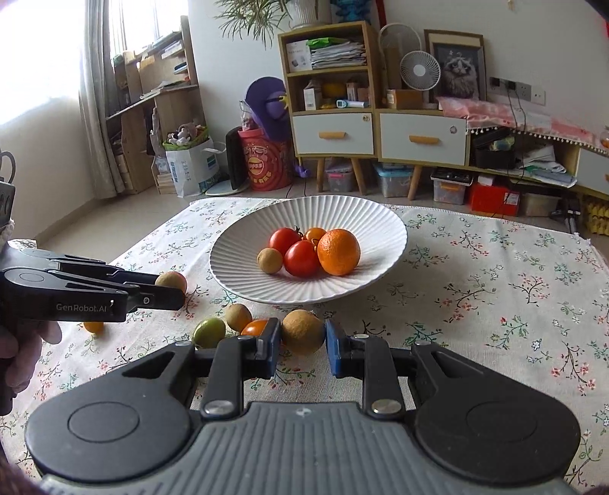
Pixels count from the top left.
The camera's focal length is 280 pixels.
Pick the farther one: the surface at (472, 120) or the surface at (465, 326). Answer: The surface at (472, 120)
Pick the farther one: the surface at (62, 242) or the surface at (240, 44). Answer: The surface at (62, 242)
Pick the farther one: the surface at (461, 329) or the surface at (373, 398). Answer: The surface at (461, 329)
If you measured straight from the surface at (240, 44) to the surface at (472, 120) with a ruler, what would you get? Report lengths in millimeters. Answer: 1245 mm
